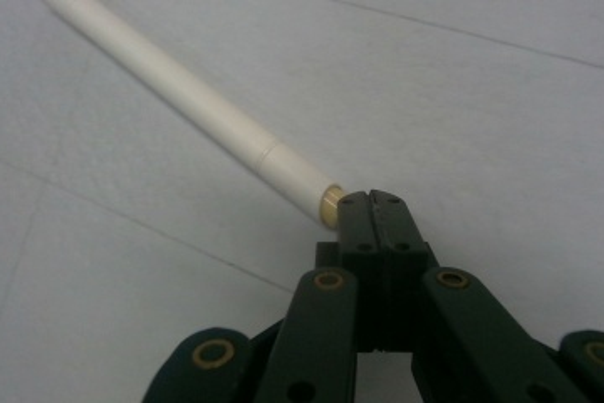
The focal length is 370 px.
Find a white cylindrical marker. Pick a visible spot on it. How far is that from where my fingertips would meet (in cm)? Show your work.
Where the fingertips would meet: pixel (363, 222), depth ≈ 11.2 cm
White cylindrical marker: pixel (299, 180), depth ≈ 11.7 cm
Ahead = object depth − fingertip depth = 11.7 − 11.2 = 0.5 cm
Right of the fingertips ≈ -2.0 cm
Down from the fingertips ≈ -1.3 cm
Straight-line distance = √(ahead² + right² + down²) = √(0.5² + (-2.0)² + (-1.3)²) = 2.4 cm
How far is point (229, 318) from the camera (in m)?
0.121
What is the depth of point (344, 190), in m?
0.115
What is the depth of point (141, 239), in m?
0.129
